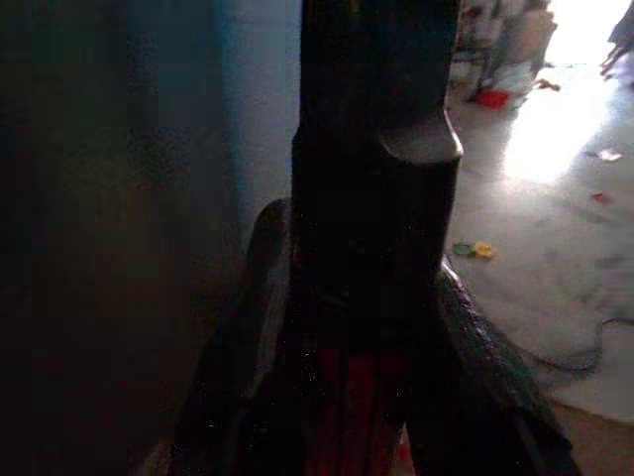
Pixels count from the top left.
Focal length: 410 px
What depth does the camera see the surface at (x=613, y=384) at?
90.5 centimetres or so.

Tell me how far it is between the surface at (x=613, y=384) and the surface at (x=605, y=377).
Around 1.9 centimetres, point to point.

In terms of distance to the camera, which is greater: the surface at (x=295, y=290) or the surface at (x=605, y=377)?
Probably the surface at (x=605, y=377).

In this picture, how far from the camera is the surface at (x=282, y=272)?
It's about 7.5 centimetres away.

